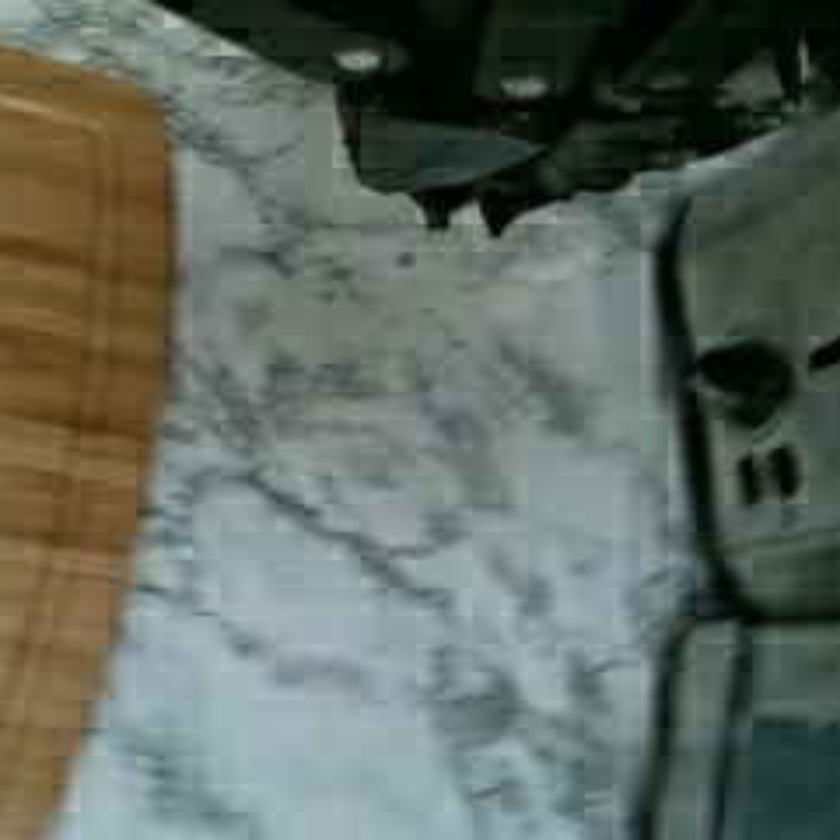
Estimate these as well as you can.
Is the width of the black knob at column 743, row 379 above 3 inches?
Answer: No.
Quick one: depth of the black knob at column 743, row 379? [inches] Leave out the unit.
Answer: 14.1
